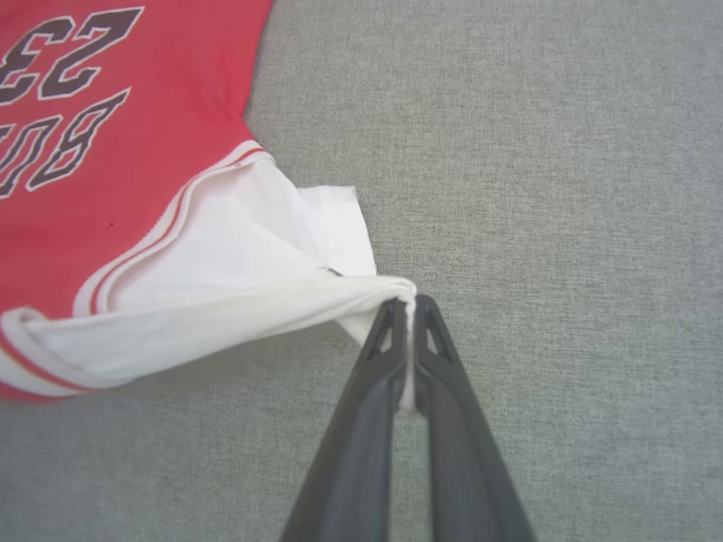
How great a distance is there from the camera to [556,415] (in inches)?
5.21

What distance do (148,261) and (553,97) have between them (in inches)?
7.85

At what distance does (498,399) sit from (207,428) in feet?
0.380

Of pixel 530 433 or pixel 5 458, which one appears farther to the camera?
pixel 5 458

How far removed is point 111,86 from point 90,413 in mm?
180

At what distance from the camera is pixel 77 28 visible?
0.259 meters

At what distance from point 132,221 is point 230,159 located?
0.051 m

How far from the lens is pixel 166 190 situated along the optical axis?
17.8cm

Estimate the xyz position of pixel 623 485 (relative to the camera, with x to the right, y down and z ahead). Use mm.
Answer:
(92, 76, 122)

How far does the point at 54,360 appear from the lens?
143mm

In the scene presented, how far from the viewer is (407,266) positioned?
0.521ft

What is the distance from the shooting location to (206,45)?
0.223m

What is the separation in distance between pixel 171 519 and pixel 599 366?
0.176 metres

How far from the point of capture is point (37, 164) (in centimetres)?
20.4

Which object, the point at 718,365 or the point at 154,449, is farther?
the point at 154,449

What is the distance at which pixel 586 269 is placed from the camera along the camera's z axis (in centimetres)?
14.6

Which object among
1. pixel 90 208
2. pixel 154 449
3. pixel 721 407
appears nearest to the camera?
pixel 721 407

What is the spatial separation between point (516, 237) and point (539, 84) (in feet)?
0.282

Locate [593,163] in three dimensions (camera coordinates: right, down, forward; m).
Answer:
(0.106, -0.049, 0.160)

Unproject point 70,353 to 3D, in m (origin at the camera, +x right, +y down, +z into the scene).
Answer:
(-0.105, 0.030, 0.142)

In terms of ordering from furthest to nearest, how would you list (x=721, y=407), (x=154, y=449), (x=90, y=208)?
(x=90, y=208)
(x=154, y=449)
(x=721, y=407)

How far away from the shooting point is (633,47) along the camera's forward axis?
18.0 centimetres

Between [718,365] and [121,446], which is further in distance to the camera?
[121,446]
